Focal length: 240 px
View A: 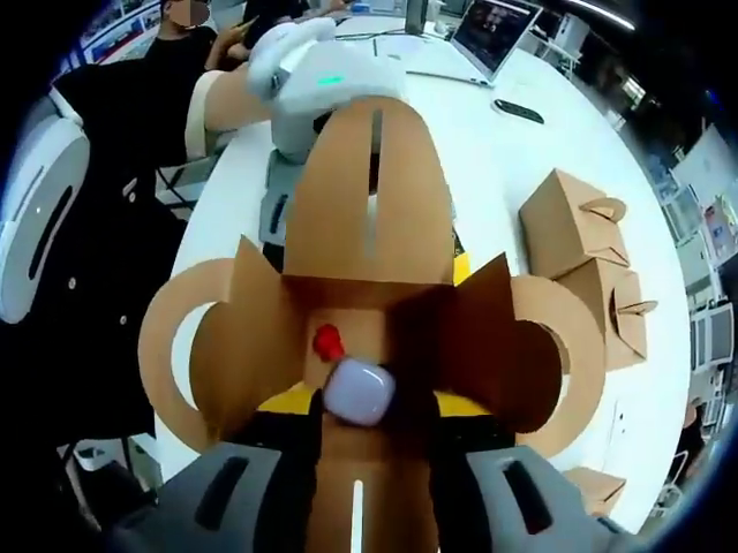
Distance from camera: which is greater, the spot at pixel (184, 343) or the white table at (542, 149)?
In this photo, of the spot at pixel (184, 343) and the white table at (542, 149), the more distant one is the white table at (542, 149).

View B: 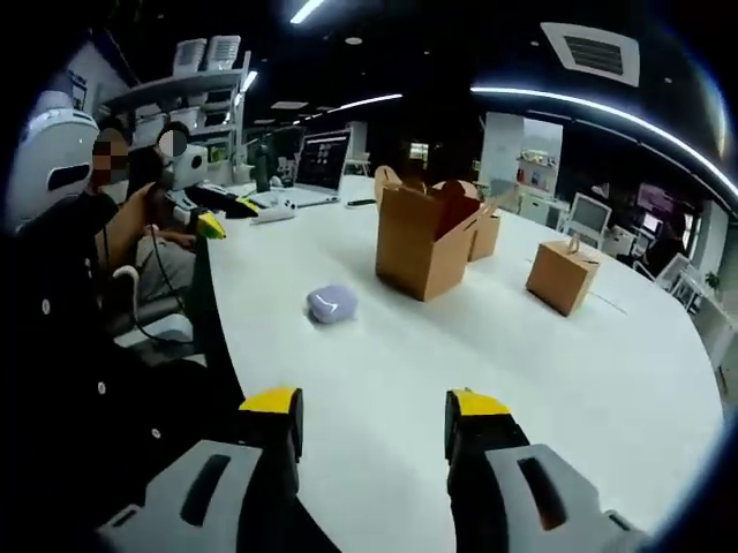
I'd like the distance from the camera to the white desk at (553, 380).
The distance from the camera to the white desk at (553, 380) is 0.187 m.

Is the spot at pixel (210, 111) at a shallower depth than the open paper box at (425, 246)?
No

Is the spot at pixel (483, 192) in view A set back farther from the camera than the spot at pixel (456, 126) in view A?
No

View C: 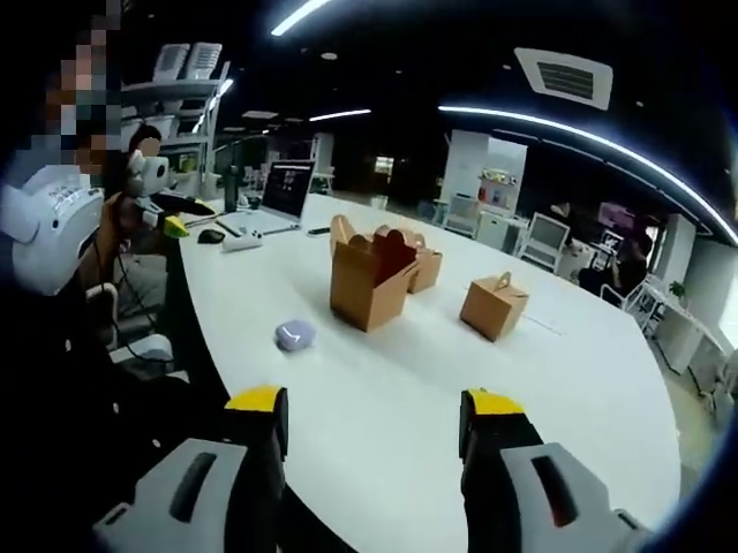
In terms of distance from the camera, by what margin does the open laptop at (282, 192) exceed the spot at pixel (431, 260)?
How much farther the open laptop at (282, 192) is than the spot at pixel (431, 260) from the camera: 0.398 m.

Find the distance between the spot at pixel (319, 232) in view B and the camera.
The camera is separated from the spot at pixel (319, 232) in view B by 0.528 m.

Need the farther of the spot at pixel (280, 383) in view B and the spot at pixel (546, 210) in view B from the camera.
Of the spot at pixel (280, 383) in view B and the spot at pixel (546, 210) in view B, the camera is farther from the spot at pixel (546, 210) in view B.

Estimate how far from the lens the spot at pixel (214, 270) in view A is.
Measured from the camera, the spot at pixel (214, 270) in view A is 0.076 m away.

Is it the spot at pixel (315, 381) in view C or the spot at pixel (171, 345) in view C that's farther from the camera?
For the spot at pixel (315, 381) in view C versus the spot at pixel (171, 345) in view C, the deeper object is the spot at pixel (171, 345) in view C.

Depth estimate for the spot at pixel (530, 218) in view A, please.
The camera is separated from the spot at pixel (530, 218) in view A by 0.224 m.

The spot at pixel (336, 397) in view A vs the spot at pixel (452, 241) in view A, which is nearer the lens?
Looking at the spot at pixel (336, 397) in view A and the spot at pixel (452, 241) in view A, what sits nearer the lens is the spot at pixel (452, 241) in view A.

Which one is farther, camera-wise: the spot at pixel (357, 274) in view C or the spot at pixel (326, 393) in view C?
Out of the spot at pixel (357, 274) in view C and the spot at pixel (326, 393) in view C, the one further from the camera is the spot at pixel (357, 274) in view C.

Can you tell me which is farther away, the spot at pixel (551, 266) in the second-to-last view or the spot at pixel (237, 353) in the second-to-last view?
Looking at the spot at pixel (551, 266) in the second-to-last view and the spot at pixel (237, 353) in the second-to-last view, the one further back is the spot at pixel (551, 266) in the second-to-last view.

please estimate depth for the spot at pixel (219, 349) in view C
The range from the camera to the spot at pixel (219, 349) in view C is 0.288 m.

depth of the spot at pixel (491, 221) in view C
From the lens, the spot at pixel (491, 221) in view C is about 2.908 m away.

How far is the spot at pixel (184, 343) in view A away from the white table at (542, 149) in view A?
The distance of the spot at pixel (184, 343) in view A from the white table at (542, 149) in view A is about 0.580 m.

